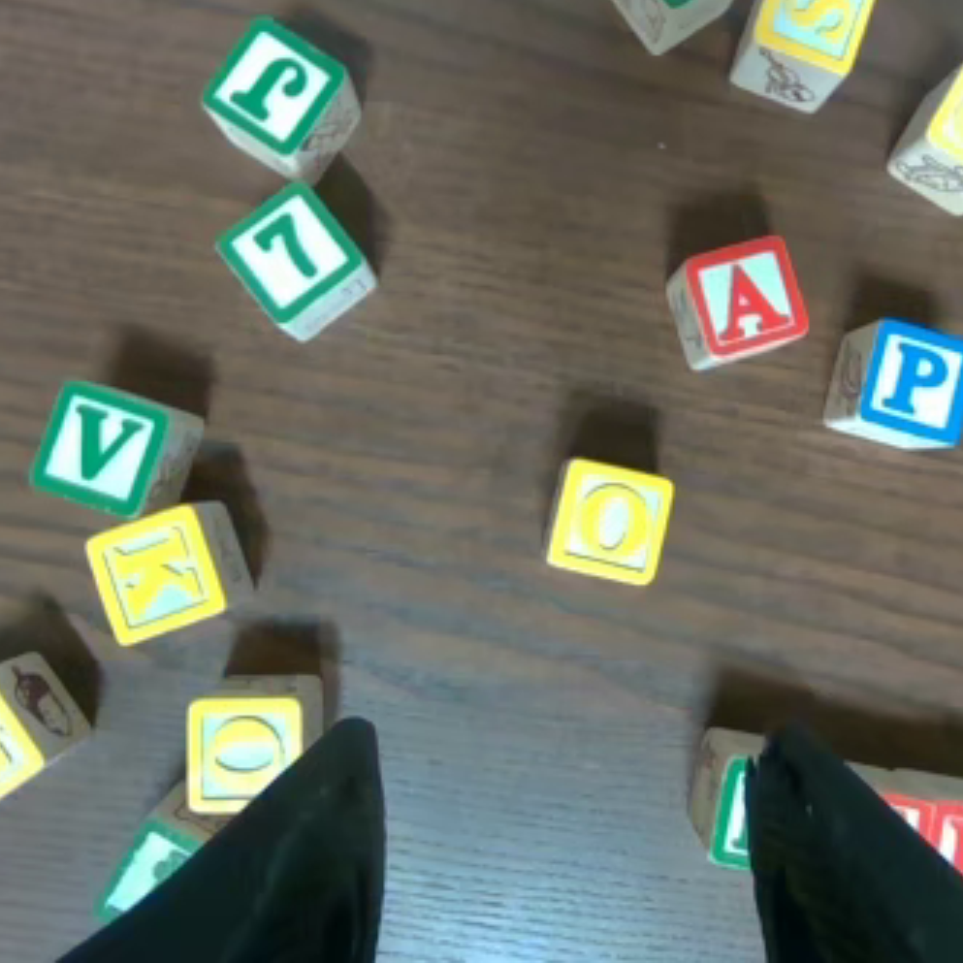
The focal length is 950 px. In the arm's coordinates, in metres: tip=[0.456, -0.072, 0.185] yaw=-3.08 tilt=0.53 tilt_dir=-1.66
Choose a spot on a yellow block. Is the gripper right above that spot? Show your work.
Yellow block: at (615, 498)
Going straight down, the gripper lands at: (500, 597)
Error right in the picture ≈ 0.030 m
Error up in the picture ≈ 0.029 m
Picture right, in the arm's axes = (cos(yaw), sin(yaw)) = (cos(-3.08), sin(-3.08)) = (-0.998, -0.062)
Picture up, in the arm's axes = (-sin(yaw), cos(yaw)) = (0.062, -0.998)
Move = error right × picture right + error up × picture up = 0.030 × (-0.998, -0.062) + 0.029 × (0.062, -0.998) = (-0.028, -0.031) m
New position = tip + move = (0.456, -0.072) + (-0.028, -0.031) = (0.428, -0.103) m
Distance to move = √((-0.028)² + (-0.031)²) = 0.042 m
Lined up (within 0.02 m)? 0.042 ≥ 0.02, so no
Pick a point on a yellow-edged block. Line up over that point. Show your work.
Yellow-edged block: at (167, 560)
Going straight down, the gripper lands at: (500, 597)
Error right in the picture ≈ -0.088 m
Error up in the picture ≈ 0.011 m
Picture right, in the arm's axes = (cos(yaw), sin(yaw)) = (cos(-3.08), sin(-3.08)) = (-0.998, -0.062)
Picture up, in the arm's axes = (-sin(yaw), cos(yaw)) = (0.062, -0.998)
Move = error right × picture right + error up × picture up = -0.088 × (-0.998, -0.062) + 0.011 × (0.062, -0.998) = (0.089, -0.006) m
New position = tip + move = (0.456, -0.072) + (0.089, -0.006) = (0.545, -0.078) m
Distance to move = √(0.089² + (-0.006)²) = 0.089 m
Lined up to begin with (within 0.02 m)? 0.089 ≥ 0.02, so no
